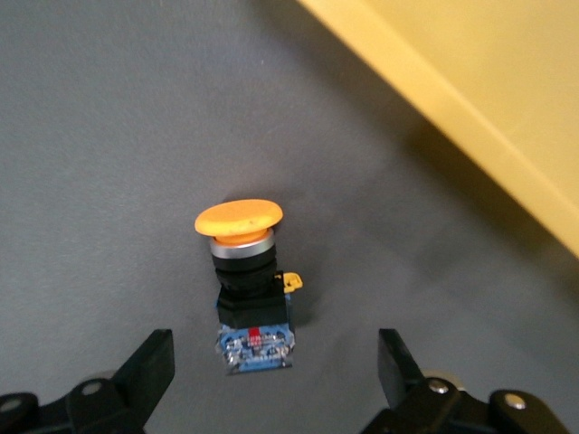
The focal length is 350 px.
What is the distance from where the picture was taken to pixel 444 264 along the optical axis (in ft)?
0.628

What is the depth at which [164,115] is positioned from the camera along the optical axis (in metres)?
0.164

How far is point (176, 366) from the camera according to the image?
19.6 cm

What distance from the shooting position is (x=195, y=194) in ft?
0.572

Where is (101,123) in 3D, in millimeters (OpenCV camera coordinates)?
(-89, -45, 163)

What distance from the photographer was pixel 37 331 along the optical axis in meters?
0.185

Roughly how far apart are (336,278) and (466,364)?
99 millimetres

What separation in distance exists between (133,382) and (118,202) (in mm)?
91

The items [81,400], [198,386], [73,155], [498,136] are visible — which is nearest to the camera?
[81,400]

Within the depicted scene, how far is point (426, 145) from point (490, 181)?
0.134 ft

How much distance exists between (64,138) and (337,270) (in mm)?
150

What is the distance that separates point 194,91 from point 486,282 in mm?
185

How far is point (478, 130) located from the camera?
0.142 meters

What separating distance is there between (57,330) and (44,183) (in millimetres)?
80

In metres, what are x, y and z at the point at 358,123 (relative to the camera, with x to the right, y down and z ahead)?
(0.032, -0.046, 0.170)

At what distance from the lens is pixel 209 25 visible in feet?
0.512

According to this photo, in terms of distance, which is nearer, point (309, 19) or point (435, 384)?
point (435, 384)

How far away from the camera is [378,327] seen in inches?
7.82

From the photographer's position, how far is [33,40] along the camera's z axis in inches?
6.03

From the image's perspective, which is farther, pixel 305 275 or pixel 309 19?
pixel 305 275

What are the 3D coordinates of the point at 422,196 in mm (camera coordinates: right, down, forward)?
(68, -11, 181)

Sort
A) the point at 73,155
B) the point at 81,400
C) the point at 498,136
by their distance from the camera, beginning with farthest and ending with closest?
the point at 73,155 → the point at 498,136 → the point at 81,400

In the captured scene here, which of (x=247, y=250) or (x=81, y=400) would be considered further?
(x=247, y=250)
